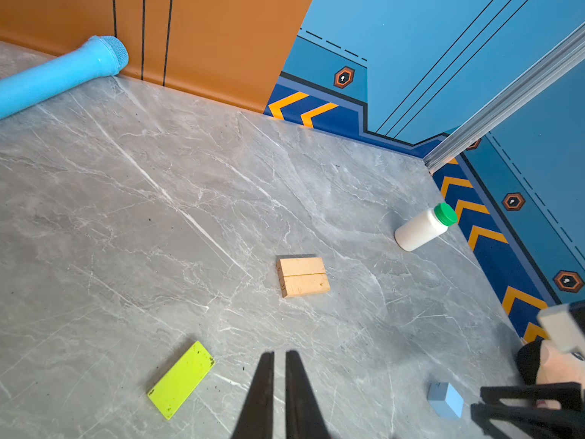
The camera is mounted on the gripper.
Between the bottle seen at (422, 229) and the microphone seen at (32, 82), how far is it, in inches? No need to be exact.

Approx. 25 inches.

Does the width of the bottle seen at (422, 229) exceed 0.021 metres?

Yes.

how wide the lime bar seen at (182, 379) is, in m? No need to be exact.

Approx. 0.03 metres.

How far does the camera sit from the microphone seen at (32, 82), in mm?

Approx. 313 millimetres.

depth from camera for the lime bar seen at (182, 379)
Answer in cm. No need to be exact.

Approx. 25 centimetres.

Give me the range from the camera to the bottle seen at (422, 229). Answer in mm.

Approx. 485 millimetres.

